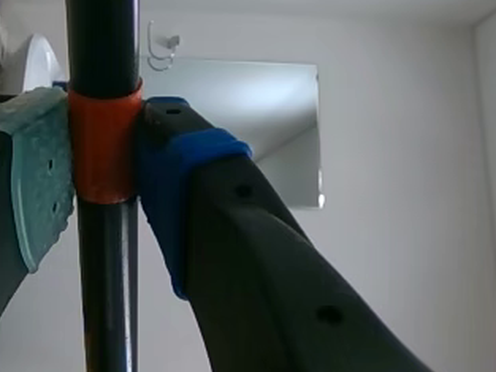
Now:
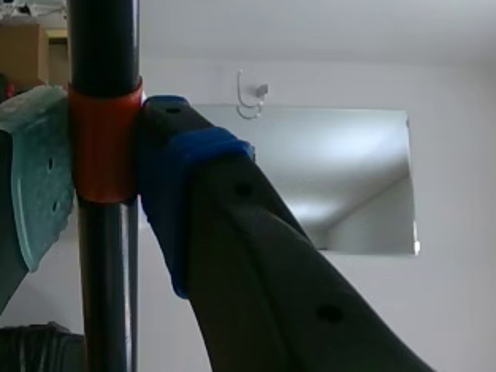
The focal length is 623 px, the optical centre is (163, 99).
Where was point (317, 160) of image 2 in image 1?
[227, 110]
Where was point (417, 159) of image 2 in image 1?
[325, 110]
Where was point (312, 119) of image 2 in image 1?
[224, 71]
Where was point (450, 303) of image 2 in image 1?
[351, 252]
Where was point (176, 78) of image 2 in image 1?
hidden
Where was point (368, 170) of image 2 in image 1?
[277, 123]
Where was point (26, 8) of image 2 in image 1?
out of view
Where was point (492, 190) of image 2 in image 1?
[394, 143]
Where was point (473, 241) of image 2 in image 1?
[374, 193]
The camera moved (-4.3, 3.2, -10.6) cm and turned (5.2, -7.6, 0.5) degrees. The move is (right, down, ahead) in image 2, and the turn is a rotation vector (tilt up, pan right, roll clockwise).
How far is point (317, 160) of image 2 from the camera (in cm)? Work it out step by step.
Same point in image 1: (227, 110)
Lens distortion: small
Without the rotation = (227, 110) rotated by (-5.2, 7.6, -0.5) degrees = (313, 167)
Disparity in y = 167 - 160 = 7 px, too small to triangulate
Depth by eye ≈ 268.0 cm
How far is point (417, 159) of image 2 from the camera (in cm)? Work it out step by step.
Same point in image 1: (325, 110)
Lens distortion: small
Without the rotation = (325, 110) rotated by (-5.2, 7.6, -0.5) degrees = (419, 167)
Disparity in y = 167 - 159 = 8 px, too small to triangulate
Depth by eye ≈ 267.3 cm
